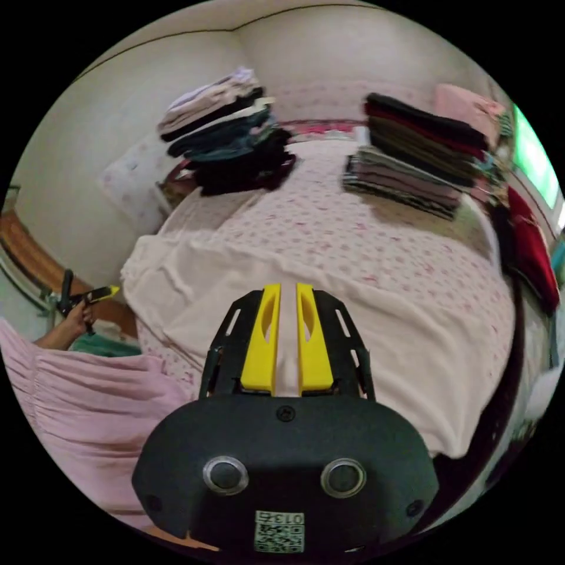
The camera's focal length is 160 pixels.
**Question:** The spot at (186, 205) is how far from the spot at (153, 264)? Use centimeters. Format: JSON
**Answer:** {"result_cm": 35.2}

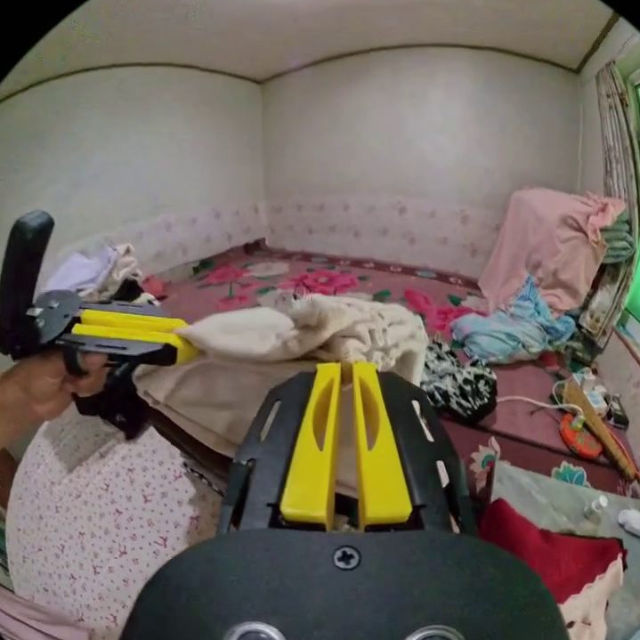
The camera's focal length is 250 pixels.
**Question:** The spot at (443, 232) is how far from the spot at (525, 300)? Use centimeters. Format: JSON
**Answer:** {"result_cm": 104.3}

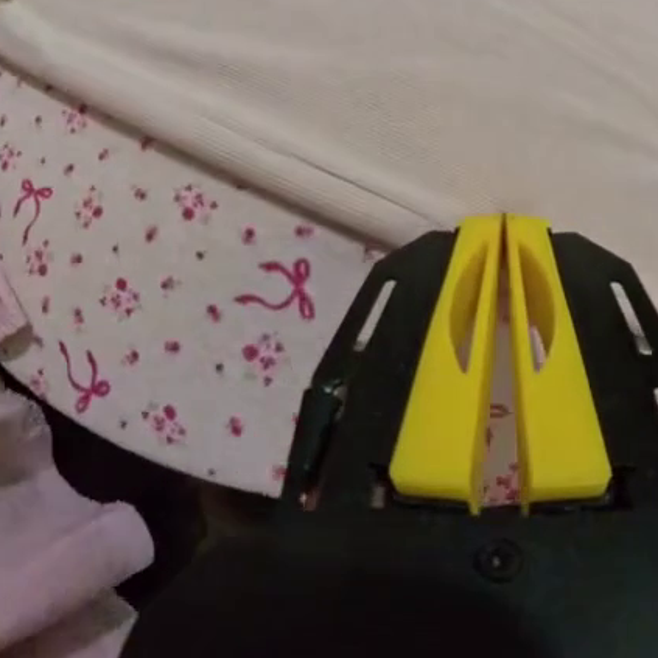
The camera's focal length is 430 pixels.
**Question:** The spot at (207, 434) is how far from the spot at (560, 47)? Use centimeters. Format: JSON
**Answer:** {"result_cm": 24.9}

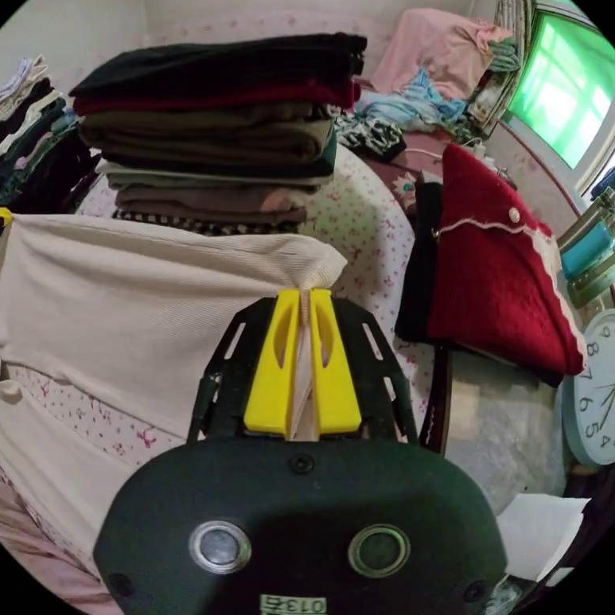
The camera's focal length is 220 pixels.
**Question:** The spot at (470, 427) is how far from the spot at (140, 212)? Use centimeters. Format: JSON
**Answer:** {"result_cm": 60.0}

